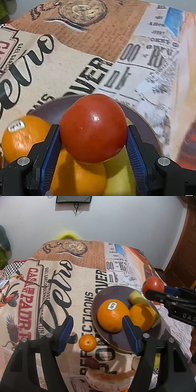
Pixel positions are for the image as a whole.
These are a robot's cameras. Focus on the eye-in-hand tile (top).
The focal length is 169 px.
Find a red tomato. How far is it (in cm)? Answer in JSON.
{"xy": [92, 127], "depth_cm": 9.8}
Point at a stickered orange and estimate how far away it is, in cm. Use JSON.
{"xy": [23, 137], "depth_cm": 15.8}
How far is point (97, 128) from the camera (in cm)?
9.8
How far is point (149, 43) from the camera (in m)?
0.338
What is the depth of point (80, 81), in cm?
29.1
